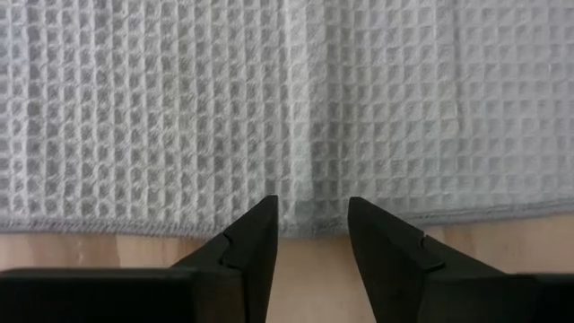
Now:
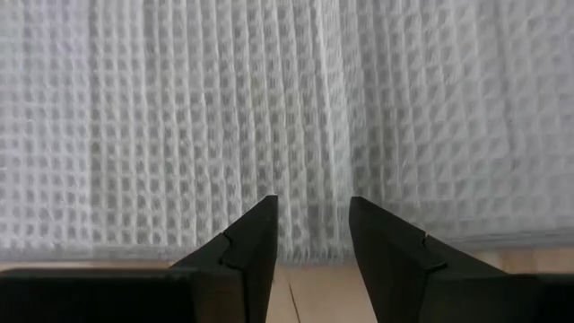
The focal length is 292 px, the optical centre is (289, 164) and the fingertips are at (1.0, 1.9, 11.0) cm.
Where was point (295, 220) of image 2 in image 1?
[252, 193]
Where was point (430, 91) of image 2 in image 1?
[390, 71]
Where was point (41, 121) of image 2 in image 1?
out of view
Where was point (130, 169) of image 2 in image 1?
[75, 134]
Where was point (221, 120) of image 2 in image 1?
[179, 88]
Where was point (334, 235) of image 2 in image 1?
[290, 209]
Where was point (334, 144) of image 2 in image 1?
[295, 118]
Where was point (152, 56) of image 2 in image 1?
[103, 13]
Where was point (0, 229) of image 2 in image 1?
out of view
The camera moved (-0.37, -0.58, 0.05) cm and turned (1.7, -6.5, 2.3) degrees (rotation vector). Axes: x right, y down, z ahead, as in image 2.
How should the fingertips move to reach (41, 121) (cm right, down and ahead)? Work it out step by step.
In image 1: out of view, so can't triangulate
Depth: about 12.6 cm
Right of the camera: about -10.9 cm
Down from the camera: about -1.9 cm
Offset = (right, down, depth) - fingertips = (-10.9, -1.9, 12.6) - (1.0, 1.9, 11.0) = (-11.9, -3.8, 1.6) cm
If I closed now, would that point be between the fingertips? no
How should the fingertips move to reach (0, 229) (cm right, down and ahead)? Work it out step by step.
In image 1: out of view, so can't triangulate
Depth: about 12.3 cm
Right of the camera = (x - centre x) * depth / focal length = (0 - 289) * 12.3 / 292 = -12.2 cm
Down from the camera = (y - centre y) * depth / focal length = (229 - 164) * 12.3 / 292 = 2.7 cm
Offset = (right, down, depth) - fingertips = (-12.2, 2.7, 12.3) - (1.0, 1.9, 11.0) = (-13.2, 0.8, 1.3) cm
If I closed now, would that point be between the fingertips? no
